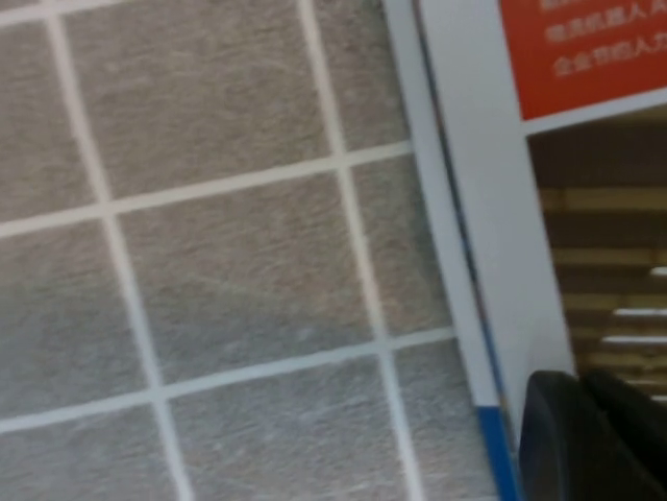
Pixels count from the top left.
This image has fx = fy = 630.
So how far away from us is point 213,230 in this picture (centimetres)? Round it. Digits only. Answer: 16
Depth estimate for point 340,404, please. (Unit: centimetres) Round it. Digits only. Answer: 16
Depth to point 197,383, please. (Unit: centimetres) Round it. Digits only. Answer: 16
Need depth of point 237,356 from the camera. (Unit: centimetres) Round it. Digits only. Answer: 16
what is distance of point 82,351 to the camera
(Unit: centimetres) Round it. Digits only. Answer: 16
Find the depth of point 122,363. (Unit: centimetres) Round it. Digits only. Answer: 16
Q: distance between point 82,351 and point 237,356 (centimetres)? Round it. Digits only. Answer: 4
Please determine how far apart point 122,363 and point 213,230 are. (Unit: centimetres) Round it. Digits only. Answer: 4
